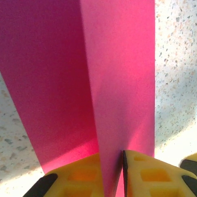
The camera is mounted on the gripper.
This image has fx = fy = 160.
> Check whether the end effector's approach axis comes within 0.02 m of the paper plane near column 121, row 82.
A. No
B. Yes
A
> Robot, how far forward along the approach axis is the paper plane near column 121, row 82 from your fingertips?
0.014 m
